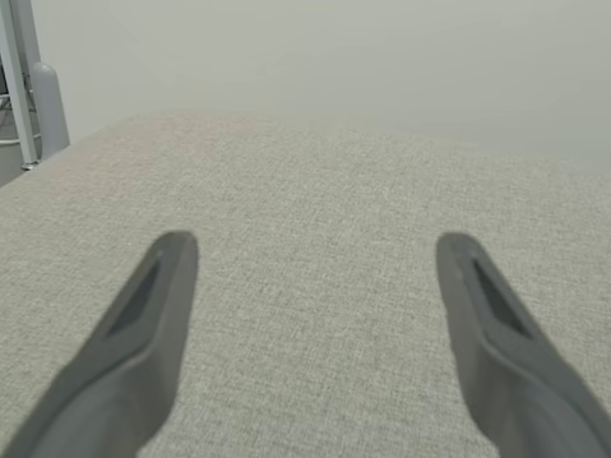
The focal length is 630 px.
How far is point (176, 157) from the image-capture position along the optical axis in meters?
0.43

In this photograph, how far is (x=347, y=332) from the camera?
27.1 cm

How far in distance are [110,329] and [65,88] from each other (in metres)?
0.94

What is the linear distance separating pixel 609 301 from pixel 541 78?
0.47 meters

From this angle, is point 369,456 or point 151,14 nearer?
point 369,456

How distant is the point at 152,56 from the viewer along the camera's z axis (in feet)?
2.81

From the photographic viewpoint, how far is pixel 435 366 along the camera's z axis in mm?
253

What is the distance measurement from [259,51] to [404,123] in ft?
0.68

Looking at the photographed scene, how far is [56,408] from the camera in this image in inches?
2.91

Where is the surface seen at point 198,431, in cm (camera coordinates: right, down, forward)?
(-3.8, 7.4, 23.0)

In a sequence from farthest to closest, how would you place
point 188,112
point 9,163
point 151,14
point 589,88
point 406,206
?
point 9,163, point 151,14, point 589,88, point 188,112, point 406,206

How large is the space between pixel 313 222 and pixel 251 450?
5.82 inches

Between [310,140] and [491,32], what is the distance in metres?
0.34

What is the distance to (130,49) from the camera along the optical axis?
0.86m

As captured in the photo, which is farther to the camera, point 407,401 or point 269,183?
point 269,183

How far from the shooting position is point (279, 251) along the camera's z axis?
1.051 ft

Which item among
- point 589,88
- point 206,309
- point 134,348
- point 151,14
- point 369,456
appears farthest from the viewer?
point 151,14

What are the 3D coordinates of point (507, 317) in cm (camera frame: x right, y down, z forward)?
(2.8, 1.2, 8.5)

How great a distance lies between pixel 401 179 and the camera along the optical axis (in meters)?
0.40

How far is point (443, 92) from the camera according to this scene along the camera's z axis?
73.8 centimetres

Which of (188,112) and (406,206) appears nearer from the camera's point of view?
(406,206)

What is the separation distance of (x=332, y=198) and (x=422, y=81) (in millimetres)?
423

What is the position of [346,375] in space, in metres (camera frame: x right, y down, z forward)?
(0.017, 0.059, 0.251)
